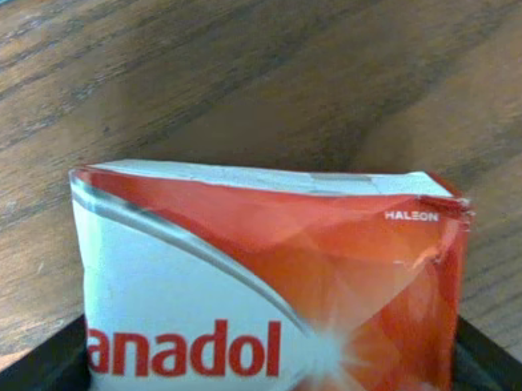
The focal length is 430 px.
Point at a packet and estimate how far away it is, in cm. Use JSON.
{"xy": [270, 275], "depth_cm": 6.9}
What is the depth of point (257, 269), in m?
0.069
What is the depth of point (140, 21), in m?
0.104
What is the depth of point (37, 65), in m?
0.106
